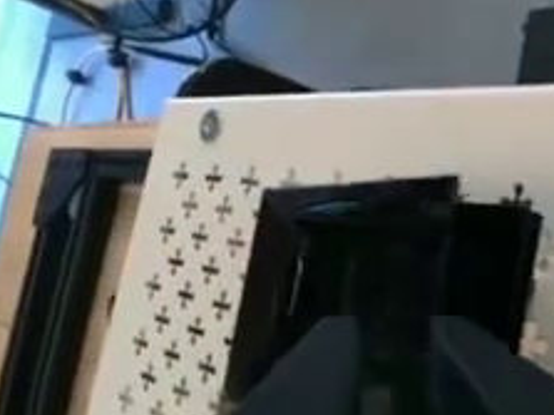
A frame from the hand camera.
The camera is separated from pixel (199, 28) by 1.99 m.
The distance from pixel (214, 45) to pixel (199, 28) is 0.12 m.
The depth of pixel (150, 23) is 2.08 m.
Pixel (214, 45) appears at a camera distance of 2.11 m.
For pixel (63, 272) versus pixel (334, 371), closer to the camera is pixel (334, 371).
The range from the camera to pixel (93, 262) is 0.56 m.
From the lens, pixel (45, 75) is about 2.84 m away.
